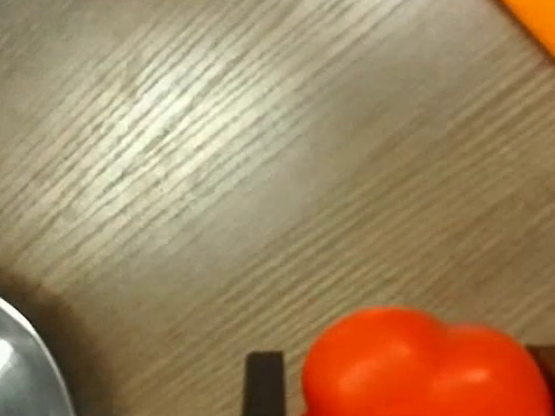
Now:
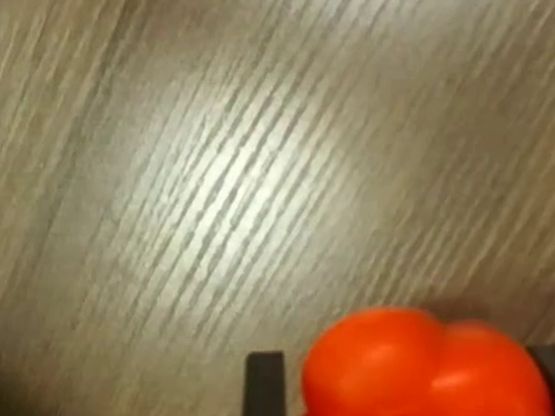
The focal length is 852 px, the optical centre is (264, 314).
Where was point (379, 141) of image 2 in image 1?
[397, 272]
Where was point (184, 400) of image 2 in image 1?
[200, 381]
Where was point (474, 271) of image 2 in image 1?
hidden
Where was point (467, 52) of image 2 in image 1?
[470, 244]
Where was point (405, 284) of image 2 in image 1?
hidden
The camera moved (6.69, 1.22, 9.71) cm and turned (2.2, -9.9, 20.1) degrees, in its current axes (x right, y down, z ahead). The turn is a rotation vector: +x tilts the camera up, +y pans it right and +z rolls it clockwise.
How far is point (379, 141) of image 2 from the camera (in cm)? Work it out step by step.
Match in image 1: (397, 272)
Lens distortion: small
Corrected for the turn = (397, 272) rotated by (-2.2, 9.9, -20.1) degrees = (532, 232)
Parallax in x = 532 - 379 = 153 px
Pixels from centre = 532 - 264 = 268 px
Depth = (focal length * move right - pixels from centre * move ahead) / parallax = (852 * 6.69 - 268 * 9.71) / 153 = (5699.88 - 2602.28) / 153 = 3097.6 / 153 = 20.2 cm
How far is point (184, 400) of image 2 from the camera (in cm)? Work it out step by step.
Match in image 1: (200, 381)
Lens distortion: small
Corrected for the turn = (200, 381) rotated by (-2.2, 9.9, -20.1) degrees = (378, 406)
Parallax in x = 378 - 184 = 194 px
Pixels from centre = 378 - 264 = 114 px
Depth = (focal length * move right - pixels from centre * move ahead) / parallax = (852 * 6.69 - 114 * 9.71) / 194 = (5699.88 - 1106.94) / 194 = 4592.94 / 194 = 23.7 cm
